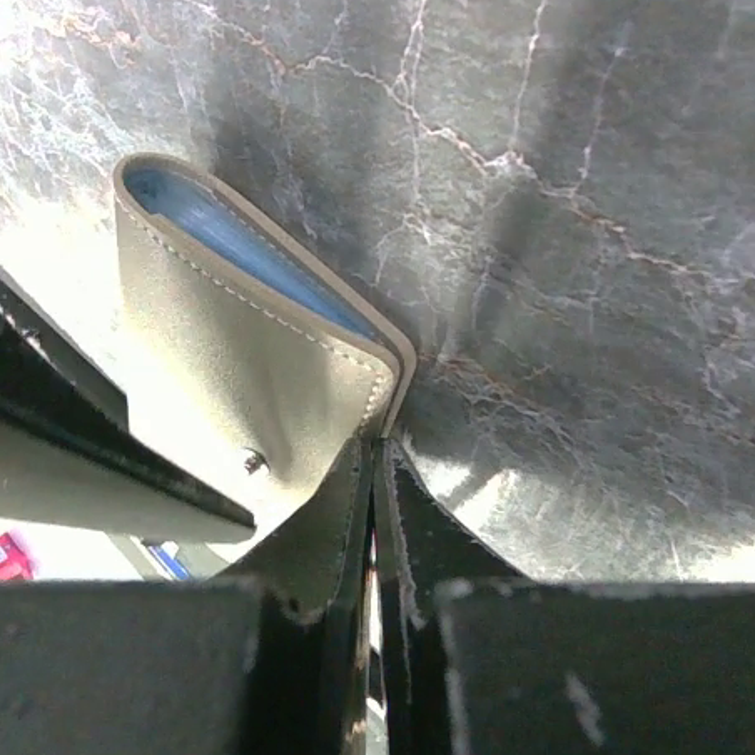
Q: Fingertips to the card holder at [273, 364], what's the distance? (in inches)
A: 1.1 in
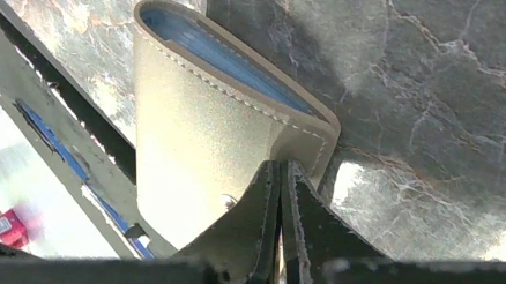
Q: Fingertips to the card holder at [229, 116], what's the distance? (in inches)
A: 0.9 in
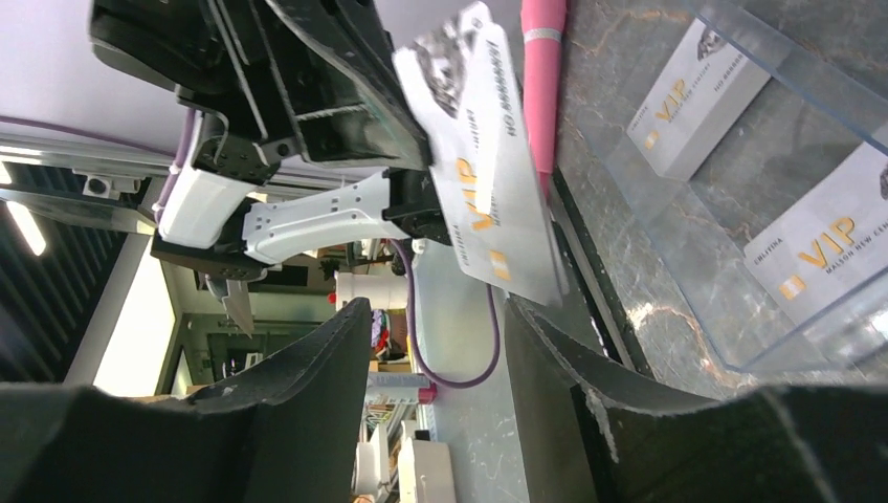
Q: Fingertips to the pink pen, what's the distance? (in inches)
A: 14.4 in
